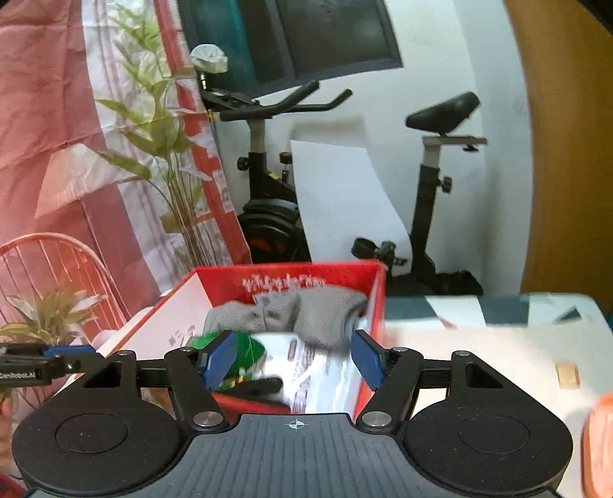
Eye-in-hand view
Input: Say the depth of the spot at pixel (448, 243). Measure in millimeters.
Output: 1104 mm
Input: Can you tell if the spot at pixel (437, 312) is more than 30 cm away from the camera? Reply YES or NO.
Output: YES
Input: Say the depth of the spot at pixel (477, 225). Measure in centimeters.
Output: 100 cm
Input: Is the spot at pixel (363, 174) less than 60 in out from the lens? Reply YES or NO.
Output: YES
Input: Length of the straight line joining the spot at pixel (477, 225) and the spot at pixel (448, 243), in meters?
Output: 0.16 m
